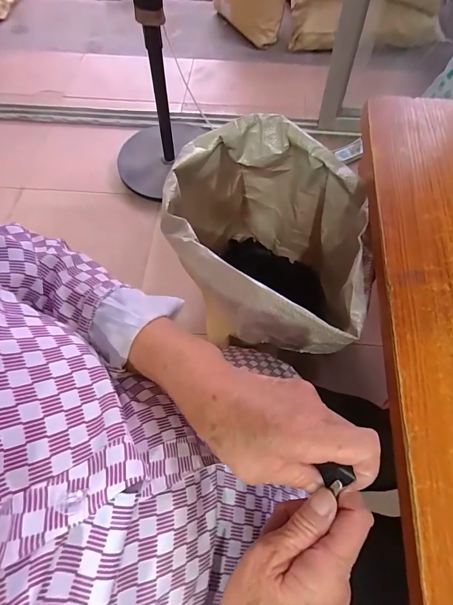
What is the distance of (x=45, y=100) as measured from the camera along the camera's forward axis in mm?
1432

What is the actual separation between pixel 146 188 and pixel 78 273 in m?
0.93

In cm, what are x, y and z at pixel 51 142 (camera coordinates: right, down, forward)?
(-66.2, -61.2, 136.4)

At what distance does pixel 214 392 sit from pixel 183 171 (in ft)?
1.28

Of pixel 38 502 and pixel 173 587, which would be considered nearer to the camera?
pixel 38 502

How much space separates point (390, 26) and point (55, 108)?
4.350ft

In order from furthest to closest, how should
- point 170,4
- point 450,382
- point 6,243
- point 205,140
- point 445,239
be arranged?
point 170,4, point 205,140, point 445,239, point 450,382, point 6,243

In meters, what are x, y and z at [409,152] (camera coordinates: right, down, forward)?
(0.241, -0.196, 0.430)

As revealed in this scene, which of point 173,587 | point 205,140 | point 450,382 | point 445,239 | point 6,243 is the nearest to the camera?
point 173,587

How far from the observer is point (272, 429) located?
206 millimetres

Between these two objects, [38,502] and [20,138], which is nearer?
[38,502]

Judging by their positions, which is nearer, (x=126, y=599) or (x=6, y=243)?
(x=126, y=599)

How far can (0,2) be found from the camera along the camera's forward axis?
164.8cm

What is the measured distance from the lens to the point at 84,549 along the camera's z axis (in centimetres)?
17.9

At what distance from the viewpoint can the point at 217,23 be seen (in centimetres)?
157.8

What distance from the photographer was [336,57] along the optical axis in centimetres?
105.9

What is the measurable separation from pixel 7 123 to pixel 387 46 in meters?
1.51

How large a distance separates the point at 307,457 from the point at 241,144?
512mm

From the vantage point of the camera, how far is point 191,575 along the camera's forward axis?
21.3 cm

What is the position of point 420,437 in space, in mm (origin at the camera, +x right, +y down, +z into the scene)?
(177, 123, 295)

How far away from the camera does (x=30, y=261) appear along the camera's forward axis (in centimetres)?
27.5

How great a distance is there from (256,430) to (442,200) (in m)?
0.37

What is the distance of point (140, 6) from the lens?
2.581 feet
